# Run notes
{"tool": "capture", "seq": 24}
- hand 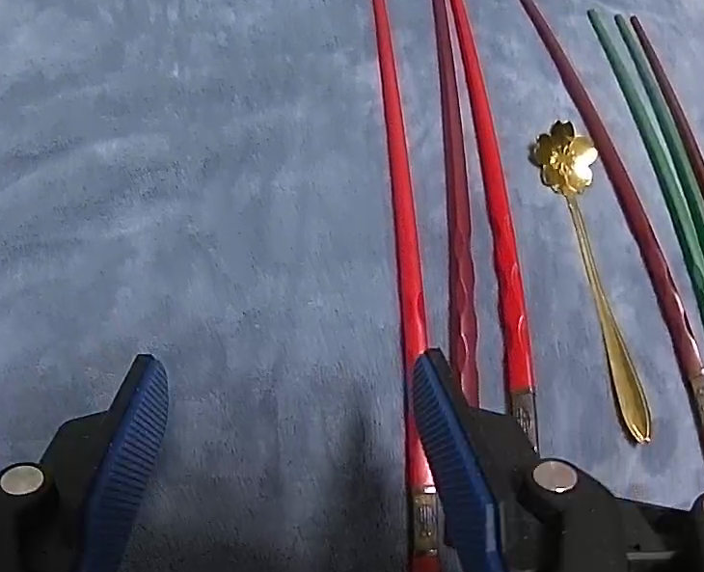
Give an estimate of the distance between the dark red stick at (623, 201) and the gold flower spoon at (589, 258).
Roughly 3.3 cm
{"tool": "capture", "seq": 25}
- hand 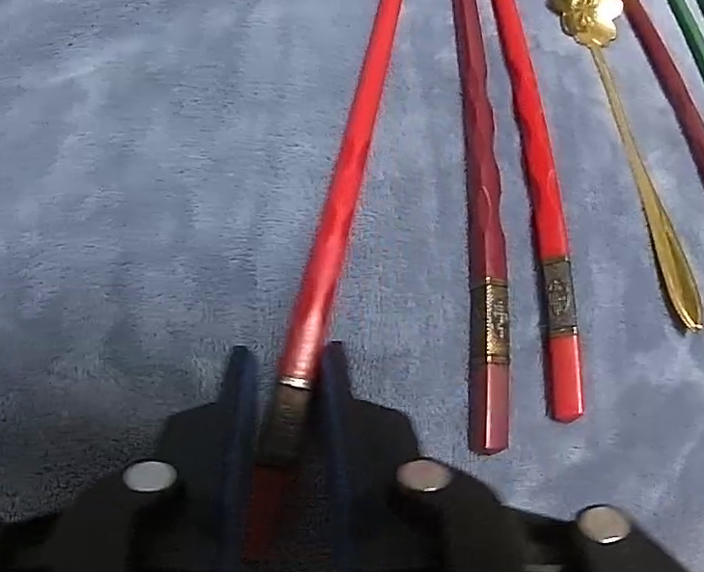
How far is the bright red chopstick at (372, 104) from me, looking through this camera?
Roughly 14.7 cm
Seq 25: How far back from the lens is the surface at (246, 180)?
Roughly 13.5 cm
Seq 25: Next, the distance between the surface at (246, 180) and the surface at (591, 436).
Roughly 10.4 cm
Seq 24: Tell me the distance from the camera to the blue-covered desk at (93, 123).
Roughly 18.7 cm
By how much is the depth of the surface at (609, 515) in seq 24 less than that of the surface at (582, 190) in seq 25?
7.9 cm
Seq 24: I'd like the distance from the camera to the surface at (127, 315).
Roughly 16.5 cm
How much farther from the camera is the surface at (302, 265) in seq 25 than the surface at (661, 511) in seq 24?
5.2 cm
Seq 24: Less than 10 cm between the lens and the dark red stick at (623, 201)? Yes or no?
No
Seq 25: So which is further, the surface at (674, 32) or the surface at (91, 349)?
The surface at (674, 32)
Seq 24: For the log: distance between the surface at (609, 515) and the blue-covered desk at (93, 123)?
Roughly 19.1 cm
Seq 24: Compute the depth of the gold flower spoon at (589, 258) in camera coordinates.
Roughly 20.1 cm
